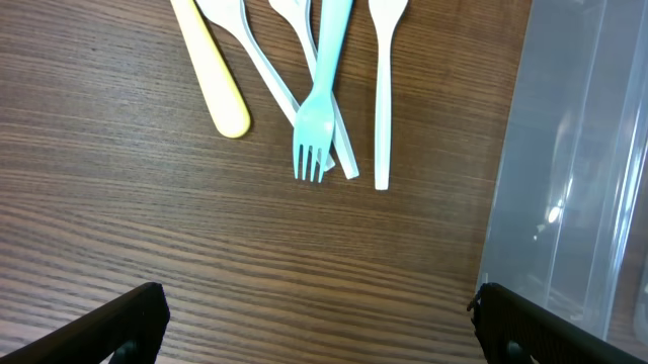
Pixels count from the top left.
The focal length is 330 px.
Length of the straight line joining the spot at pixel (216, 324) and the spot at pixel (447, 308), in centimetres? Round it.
Roughly 16cm.
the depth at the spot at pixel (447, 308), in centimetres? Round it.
About 23cm from the camera.
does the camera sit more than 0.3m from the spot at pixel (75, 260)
No
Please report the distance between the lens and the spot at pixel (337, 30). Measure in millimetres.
It's 210mm away.
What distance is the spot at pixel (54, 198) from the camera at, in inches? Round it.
The camera is 8in from the spot at pixel (54, 198).
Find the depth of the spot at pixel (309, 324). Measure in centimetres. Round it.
Estimated at 22cm.
